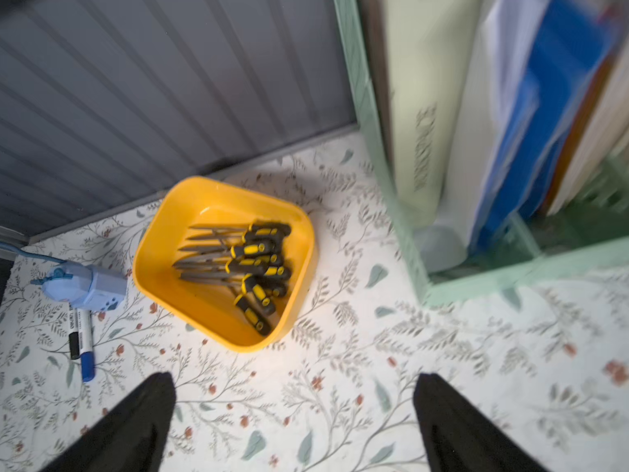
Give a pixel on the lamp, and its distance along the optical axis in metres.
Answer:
(86,287), 0.385 metres

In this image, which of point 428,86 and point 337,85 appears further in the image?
point 337,85

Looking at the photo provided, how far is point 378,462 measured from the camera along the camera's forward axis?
0.276 metres

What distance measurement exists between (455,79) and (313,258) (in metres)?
0.217

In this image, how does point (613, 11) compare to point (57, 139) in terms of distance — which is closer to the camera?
point (613, 11)

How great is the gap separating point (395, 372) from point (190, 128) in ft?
1.367

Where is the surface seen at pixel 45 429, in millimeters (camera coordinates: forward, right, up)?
(390, -403, -270)

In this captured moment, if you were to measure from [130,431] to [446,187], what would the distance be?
0.273 metres

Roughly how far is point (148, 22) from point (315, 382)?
0.411 metres

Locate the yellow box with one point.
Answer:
(197,316)

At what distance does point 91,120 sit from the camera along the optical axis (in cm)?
36.9

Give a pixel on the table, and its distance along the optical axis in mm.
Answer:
(342, 360), 318 mm

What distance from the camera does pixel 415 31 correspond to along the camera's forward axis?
130 mm

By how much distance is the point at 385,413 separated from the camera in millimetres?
289

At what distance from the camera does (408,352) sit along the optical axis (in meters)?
0.303

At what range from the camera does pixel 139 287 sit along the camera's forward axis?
349mm

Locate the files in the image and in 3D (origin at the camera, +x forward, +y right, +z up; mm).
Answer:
[238,267], at (359, -101, -38)

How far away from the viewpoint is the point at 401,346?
1.006 ft

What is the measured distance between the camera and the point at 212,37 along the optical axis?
0.303 m

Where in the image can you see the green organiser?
[470,281]

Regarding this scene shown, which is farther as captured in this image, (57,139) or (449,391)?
(57,139)

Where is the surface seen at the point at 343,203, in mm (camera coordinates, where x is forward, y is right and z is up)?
(388, 39, 43)
